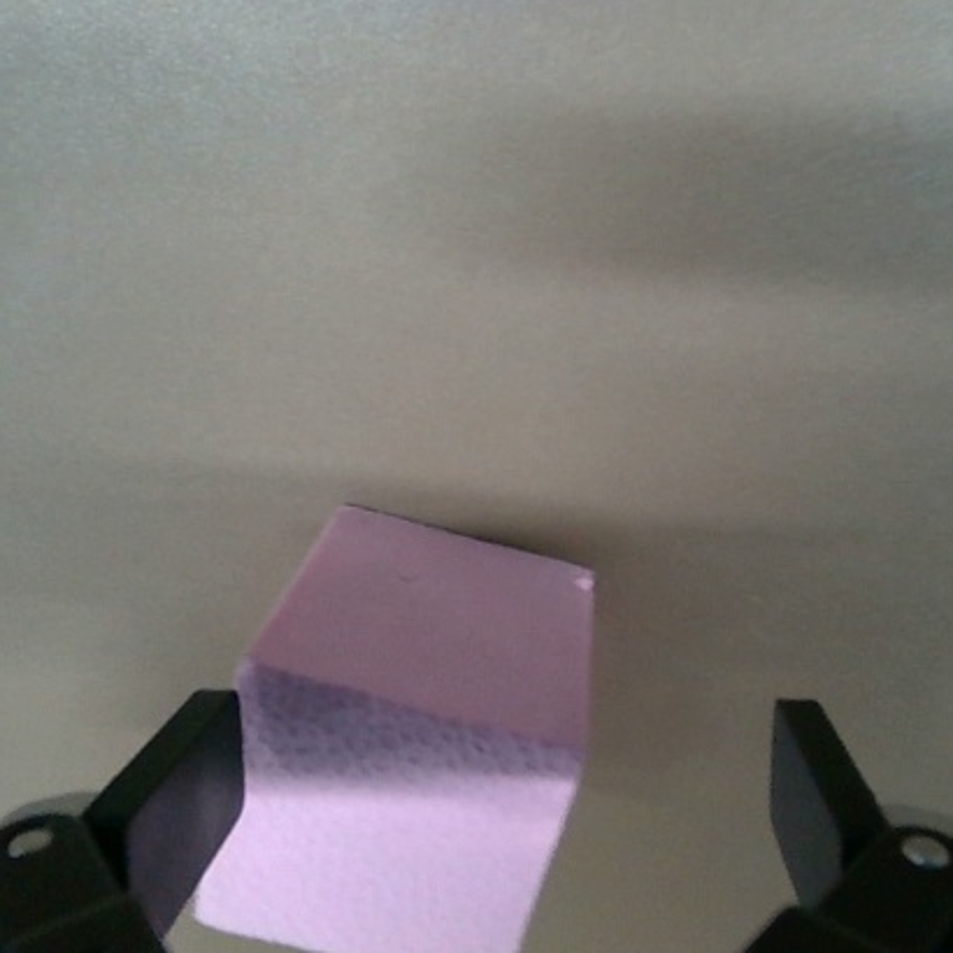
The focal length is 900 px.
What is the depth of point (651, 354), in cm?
19.3
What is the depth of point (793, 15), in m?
0.170
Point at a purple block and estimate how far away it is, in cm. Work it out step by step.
Position in the image: (414, 675)
Edge pixels: (243, 709), (577, 782)
Span in pixels = √((577 - 243)² + (782 - 709)²) = 342 px
Physical span ≈ 5.7 cm
Depth = focal length · physical span / span in pixels = 900 · 5.7 / 342 = 15.0 cm
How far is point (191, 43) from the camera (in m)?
0.172
